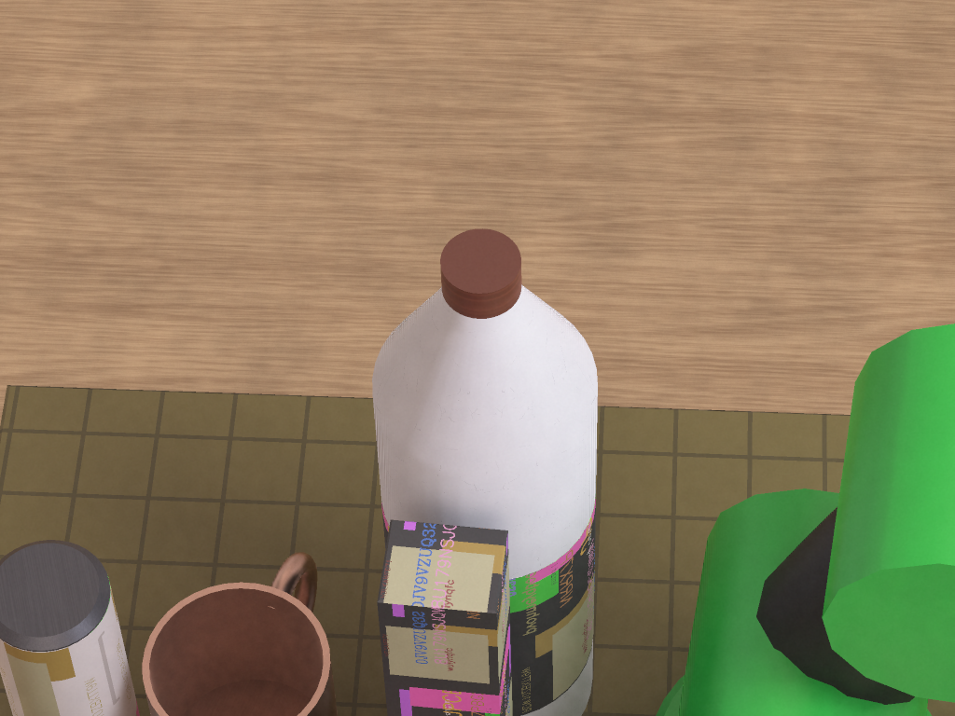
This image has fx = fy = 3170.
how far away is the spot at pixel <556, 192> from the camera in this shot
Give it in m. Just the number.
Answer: 2.50
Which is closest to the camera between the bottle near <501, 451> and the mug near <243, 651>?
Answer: bottle
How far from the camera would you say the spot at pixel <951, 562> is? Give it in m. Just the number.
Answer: 1.11
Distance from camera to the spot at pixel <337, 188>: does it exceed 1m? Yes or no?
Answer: yes
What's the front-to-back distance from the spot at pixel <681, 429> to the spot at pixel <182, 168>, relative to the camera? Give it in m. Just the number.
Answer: 1.02
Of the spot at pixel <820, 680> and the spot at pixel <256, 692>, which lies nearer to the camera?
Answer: spot at pixel <820, 680>
